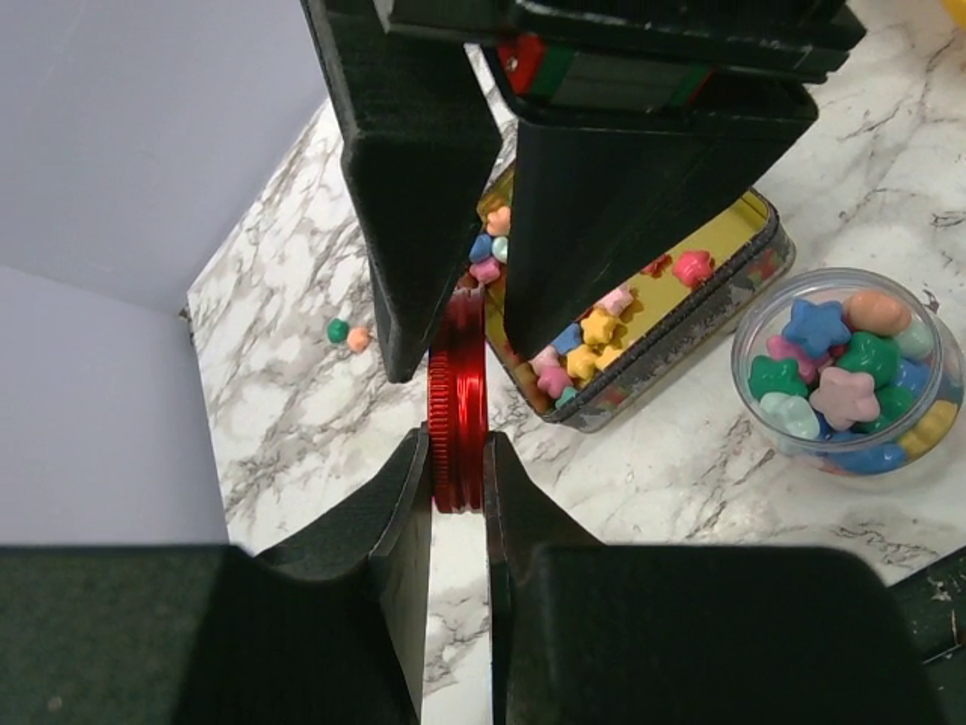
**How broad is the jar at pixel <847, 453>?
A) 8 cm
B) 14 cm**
A)

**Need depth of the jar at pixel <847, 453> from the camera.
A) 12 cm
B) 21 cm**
B)

